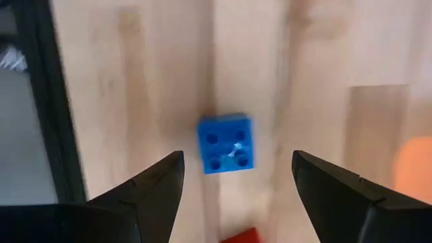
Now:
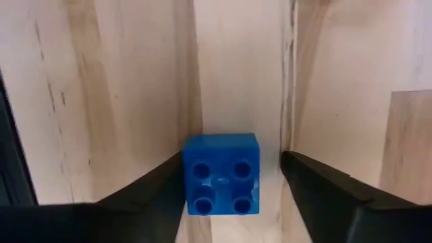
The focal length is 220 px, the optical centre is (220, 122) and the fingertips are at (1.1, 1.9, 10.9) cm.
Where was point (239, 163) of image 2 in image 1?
[239, 130]
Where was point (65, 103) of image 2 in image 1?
[111, 90]
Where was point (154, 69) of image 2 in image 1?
[181, 65]
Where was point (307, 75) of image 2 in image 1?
[292, 75]
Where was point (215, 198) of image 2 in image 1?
[222, 158]
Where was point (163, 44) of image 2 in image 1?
[189, 48]
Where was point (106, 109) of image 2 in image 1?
[143, 96]
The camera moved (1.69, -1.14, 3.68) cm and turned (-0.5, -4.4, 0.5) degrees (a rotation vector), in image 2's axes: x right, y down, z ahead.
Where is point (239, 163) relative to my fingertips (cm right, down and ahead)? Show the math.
Same point in image 1: (239, 130)
Lens distortion: small
With the camera's turn undone = (239, 130) rotated by (0.5, 4.4, -0.5) degrees = (256, 128)
Shift in y = 128 - 163 = -35 px
Pixels from centre = 128 - 122 = 6 px
Depth = (focal length · move down - pixels from centre · move ahead) / shift = (220 · (-1.14) - 6 · 3.68) / (-35) = (-250.8 - 22.08) / (-35) = -272.88 / (-35) = 7.8 cm
Right of the camera = (x - centre x) · depth / focal length = (239 - 220) · 7.8 / 220 = 0.7 cm
Down from the camera = (y - centre y) · depth / focal length = (163 - 122) · 7.8 / 220 = 1.5 cm
Offset = (right, down, depth) - fingertips = (0.7, 1.5, 7.8) - (1.1, 1.9, 10.9) = (-0.4, -0.4, -3.1) cm
Between the fingers? maybe
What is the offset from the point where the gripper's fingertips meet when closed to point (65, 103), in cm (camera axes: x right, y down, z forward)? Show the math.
Same point in image 1: (111, 90)
Lens distortion: small
With the camera's turn undone = (111, 90) rotated by (0.5, 4.4, -0.5) degrees = (131, 90)
Shift in x = 131 - 65 = 66 px
Pixels from centre = 131 - 220 = -89 px
Depth = (focal length · move right - pixels from centre · move ahead) / shift = (220 · 1.69 - (-89) · 3.68) / 66 = (371.8 - (-327.52)) / 66 = 699.32 / 66 = 10.6 cm
Right of the camera = (x - centre x) · depth / focal length = (65 - 220) · 10.6 / 220 = -7.5 cm
Down from the camera = (y - centre y) · depth / focal length = (103 - 122) · 10.6 / 220 = -0.9 cm
Offset = (right, down, depth) - fingertips = (-7.5, -0.9, 10.6) - (1.1, 1.9, 10.9) = (-8.6, -2.8, -0.3) cm
Between the fingers? no
